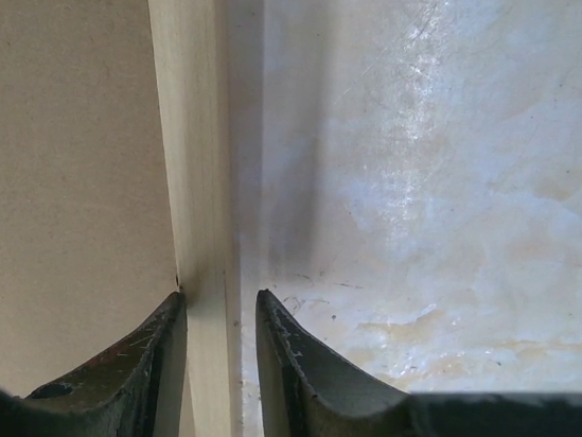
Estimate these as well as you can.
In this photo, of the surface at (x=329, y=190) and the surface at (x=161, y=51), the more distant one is the surface at (x=329, y=190).
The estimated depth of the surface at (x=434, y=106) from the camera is 12.6cm.
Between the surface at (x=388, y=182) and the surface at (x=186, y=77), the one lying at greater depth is the surface at (x=388, y=182).
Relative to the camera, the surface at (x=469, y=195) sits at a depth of 13.9cm.
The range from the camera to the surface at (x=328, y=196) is 14.1cm.
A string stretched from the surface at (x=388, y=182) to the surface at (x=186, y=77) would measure 6.4cm.
